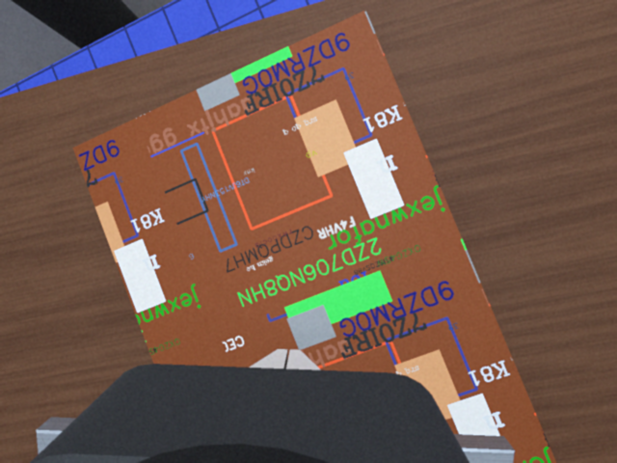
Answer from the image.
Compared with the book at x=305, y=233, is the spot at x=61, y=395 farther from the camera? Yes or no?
Yes

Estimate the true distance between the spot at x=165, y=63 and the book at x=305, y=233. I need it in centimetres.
11.8 cm

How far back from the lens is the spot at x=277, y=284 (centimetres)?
15.2 cm

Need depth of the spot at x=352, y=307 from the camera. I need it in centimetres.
14.9 cm

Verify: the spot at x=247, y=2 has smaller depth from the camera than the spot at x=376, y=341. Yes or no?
No

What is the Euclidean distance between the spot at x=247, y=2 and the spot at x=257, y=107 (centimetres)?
6.4 cm

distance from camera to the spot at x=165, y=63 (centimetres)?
17.3 cm

